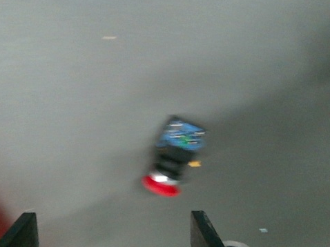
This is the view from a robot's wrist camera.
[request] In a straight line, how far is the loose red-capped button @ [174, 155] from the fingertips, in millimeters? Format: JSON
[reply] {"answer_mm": 120}
